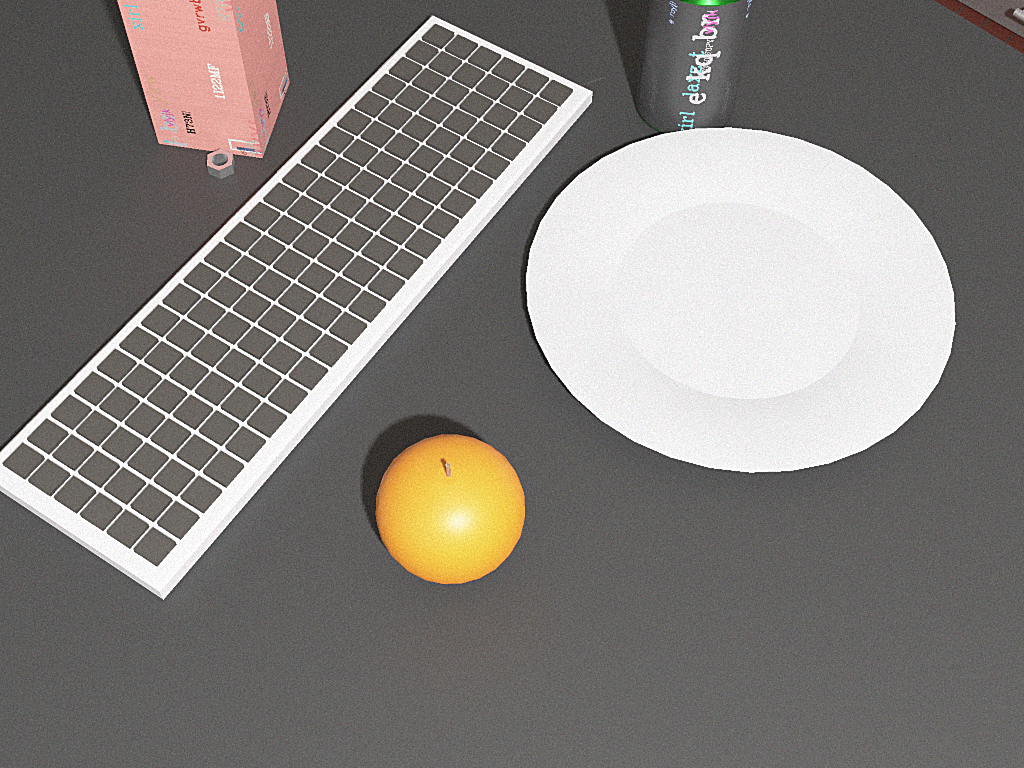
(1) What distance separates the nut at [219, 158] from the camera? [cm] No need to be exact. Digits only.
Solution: 93
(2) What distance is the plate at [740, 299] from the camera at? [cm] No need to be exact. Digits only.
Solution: 87
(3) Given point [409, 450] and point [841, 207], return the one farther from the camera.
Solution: point [841, 207]
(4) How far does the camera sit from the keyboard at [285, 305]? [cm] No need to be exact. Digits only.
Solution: 85
